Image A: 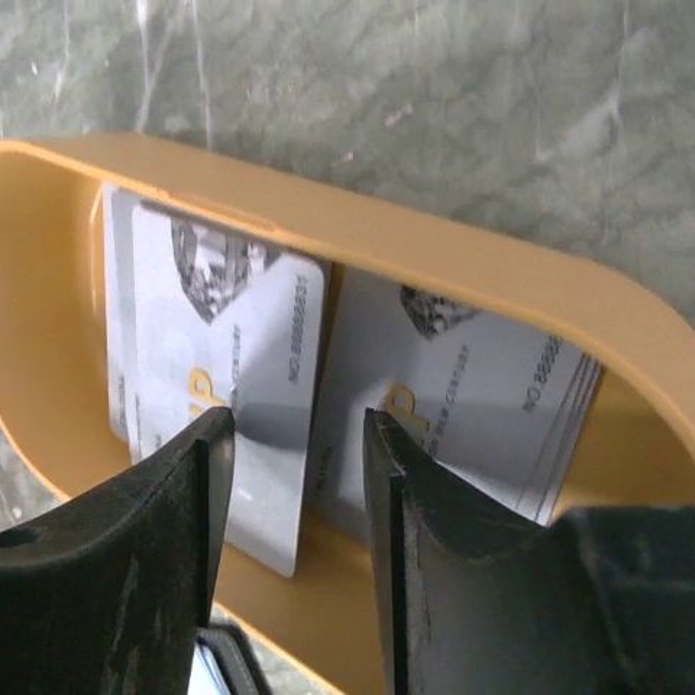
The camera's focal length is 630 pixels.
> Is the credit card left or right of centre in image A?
left
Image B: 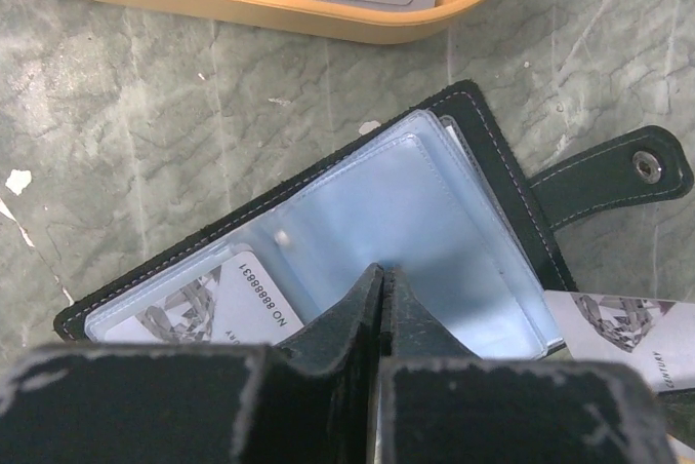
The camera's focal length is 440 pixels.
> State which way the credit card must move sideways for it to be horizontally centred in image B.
left
